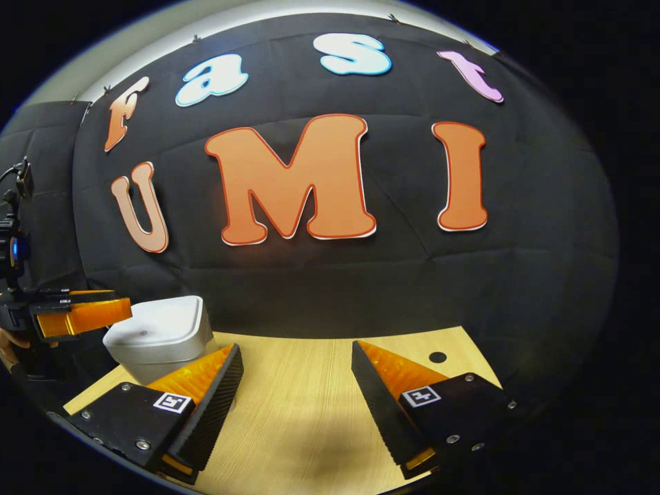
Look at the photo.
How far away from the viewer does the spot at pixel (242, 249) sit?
0.621 m
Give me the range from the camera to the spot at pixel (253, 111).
0.461 m
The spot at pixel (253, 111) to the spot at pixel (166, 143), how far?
0.307 m
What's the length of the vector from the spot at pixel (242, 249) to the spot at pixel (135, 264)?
0.539 m
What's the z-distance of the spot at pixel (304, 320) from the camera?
0.725 m
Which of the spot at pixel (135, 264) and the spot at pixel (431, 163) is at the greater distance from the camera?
the spot at pixel (135, 264)
